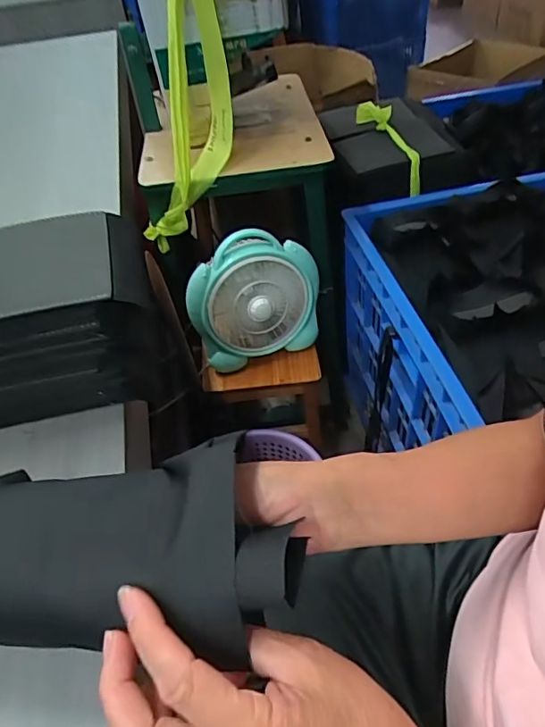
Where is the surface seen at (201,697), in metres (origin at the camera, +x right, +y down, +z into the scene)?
(-0.029, 0.135, 0.213)

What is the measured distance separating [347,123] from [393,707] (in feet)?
3.794

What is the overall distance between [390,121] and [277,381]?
647 mm

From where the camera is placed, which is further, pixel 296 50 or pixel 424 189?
pixel 296 50

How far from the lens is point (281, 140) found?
97.6 cm

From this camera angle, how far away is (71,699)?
0.358 m

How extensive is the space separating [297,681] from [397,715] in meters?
0.049

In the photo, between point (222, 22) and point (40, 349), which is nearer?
point (40, 349)

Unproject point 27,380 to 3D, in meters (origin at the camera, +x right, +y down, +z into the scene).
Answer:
(-0.223, 0.016, 0.479)

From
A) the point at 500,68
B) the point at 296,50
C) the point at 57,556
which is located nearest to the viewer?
the point at 57,556

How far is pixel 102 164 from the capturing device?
1.476m

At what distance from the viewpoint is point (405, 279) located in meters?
0.886

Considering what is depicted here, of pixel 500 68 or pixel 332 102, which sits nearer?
pixel 332 102

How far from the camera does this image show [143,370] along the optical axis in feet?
1.666

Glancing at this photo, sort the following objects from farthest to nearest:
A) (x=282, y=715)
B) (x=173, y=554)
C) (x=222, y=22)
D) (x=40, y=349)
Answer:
(x=222, y=22)
(x=40, y=349)
(x=173, y=554)
(x=282, y=715)

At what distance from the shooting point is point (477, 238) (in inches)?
36.65

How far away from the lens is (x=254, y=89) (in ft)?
3.442

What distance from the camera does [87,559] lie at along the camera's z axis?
0.907 ft

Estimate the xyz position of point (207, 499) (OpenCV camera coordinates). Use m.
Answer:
(-0.034, 0.072, 0.279)

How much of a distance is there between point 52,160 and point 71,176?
0.222ft

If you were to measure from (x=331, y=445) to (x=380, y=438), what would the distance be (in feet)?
0.889

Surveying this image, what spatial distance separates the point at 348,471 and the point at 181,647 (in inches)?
5.66

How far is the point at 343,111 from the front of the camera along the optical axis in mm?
1222
